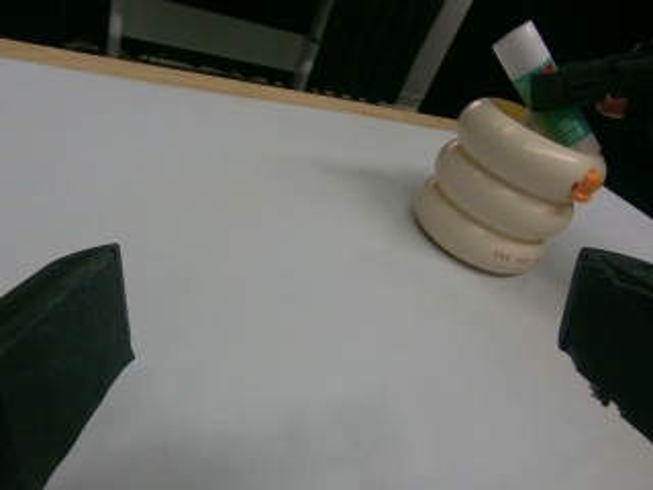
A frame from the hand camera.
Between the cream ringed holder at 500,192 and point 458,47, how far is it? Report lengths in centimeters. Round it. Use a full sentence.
In the real scene, point 458,47 and the cream ringed holder at 500,192 are separated by 136 centimeters, point to point.
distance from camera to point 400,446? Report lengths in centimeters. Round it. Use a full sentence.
Measured from the camera, point 400,446 is 19 centimeters away.
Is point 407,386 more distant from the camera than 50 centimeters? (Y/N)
N
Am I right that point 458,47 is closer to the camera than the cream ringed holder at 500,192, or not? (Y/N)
N
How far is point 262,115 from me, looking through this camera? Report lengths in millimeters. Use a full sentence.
Along the camera's viewing axis, point 262,115 is 409 millimeters out.
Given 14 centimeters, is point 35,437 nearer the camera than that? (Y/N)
Y
